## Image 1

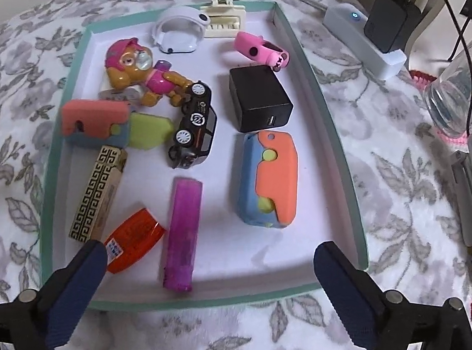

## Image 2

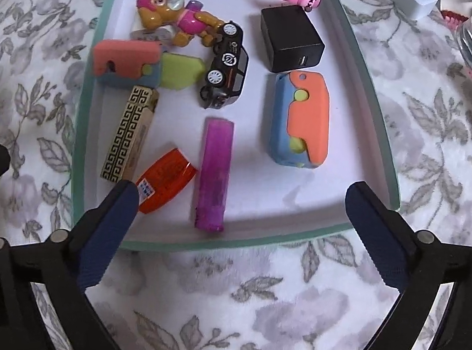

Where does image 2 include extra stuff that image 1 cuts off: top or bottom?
bottom
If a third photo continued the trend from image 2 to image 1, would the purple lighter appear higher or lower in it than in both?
lower
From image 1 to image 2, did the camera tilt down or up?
down
